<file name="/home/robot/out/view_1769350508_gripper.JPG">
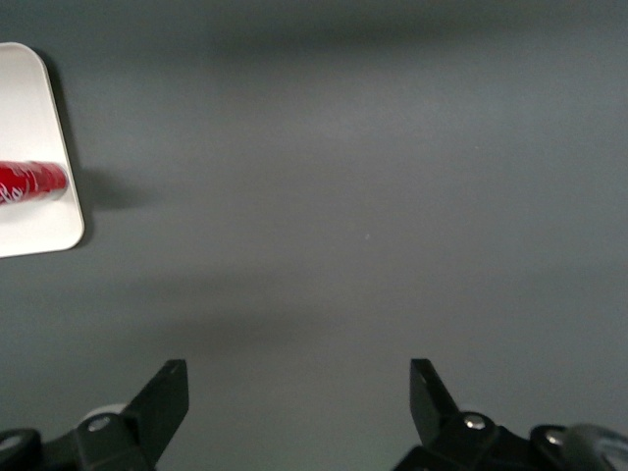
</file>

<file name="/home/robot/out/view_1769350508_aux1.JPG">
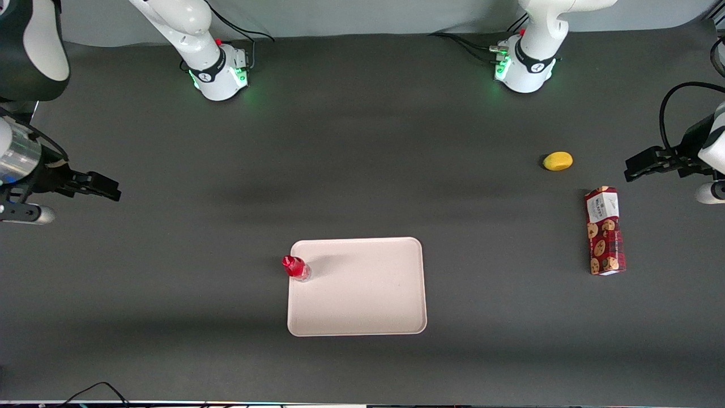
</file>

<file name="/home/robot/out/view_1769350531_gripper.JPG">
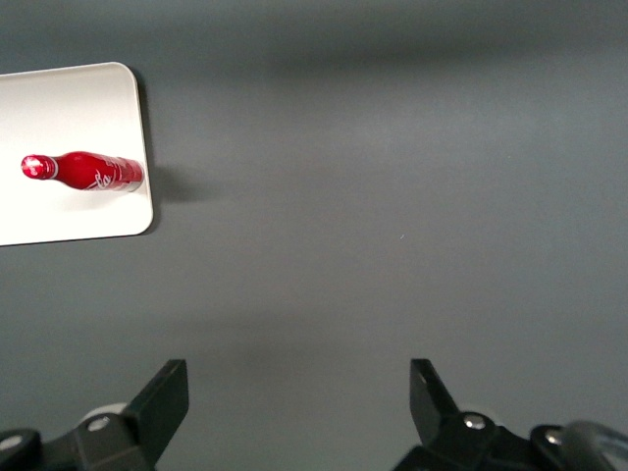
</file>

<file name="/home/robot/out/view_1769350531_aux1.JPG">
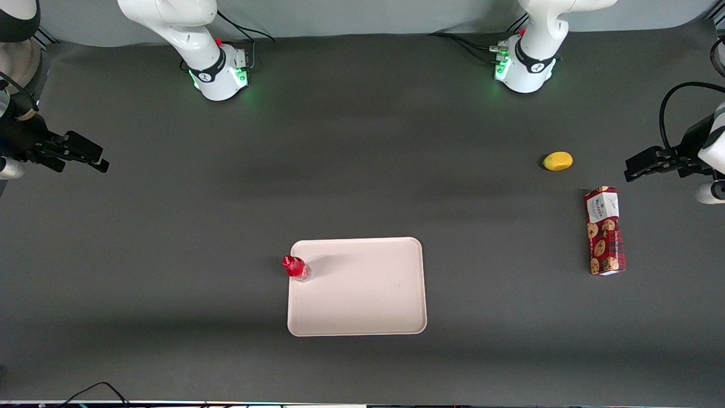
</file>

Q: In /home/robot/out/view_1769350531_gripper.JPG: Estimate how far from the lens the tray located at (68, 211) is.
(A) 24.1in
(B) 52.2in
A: (A)
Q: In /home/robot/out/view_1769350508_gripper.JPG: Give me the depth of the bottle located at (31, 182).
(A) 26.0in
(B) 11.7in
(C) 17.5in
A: (C)
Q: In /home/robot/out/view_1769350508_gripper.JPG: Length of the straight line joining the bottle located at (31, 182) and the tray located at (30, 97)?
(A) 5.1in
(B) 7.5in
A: (A)
